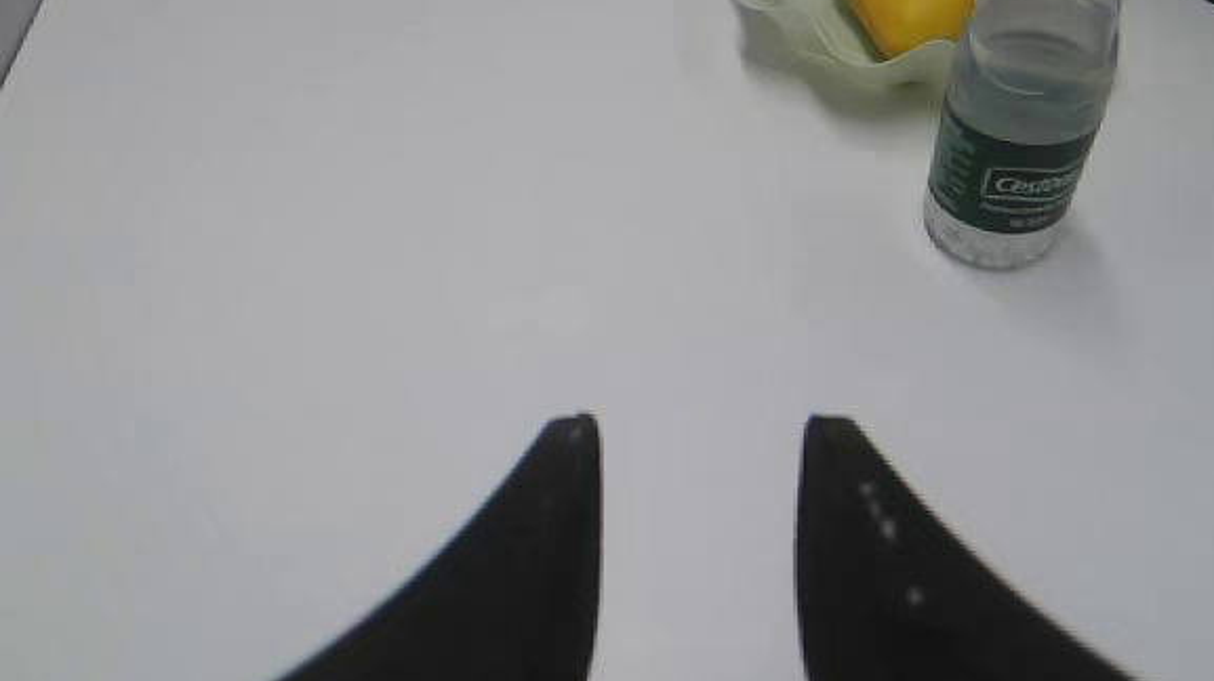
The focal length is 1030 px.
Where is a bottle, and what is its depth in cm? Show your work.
Pixel: (1036, 57)
Edges: (959, 48), (1110, 86)
Apparent size = √((1110 - 959)² + (86 - 48)²) = 156 px
True size ≈ 5.7 cm
Depth = focal length × true size / apparent size = 1030 × 5.7 / 156 = 37.6 cm
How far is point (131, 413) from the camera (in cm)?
41.6
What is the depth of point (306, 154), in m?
0.516
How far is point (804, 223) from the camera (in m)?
0.479
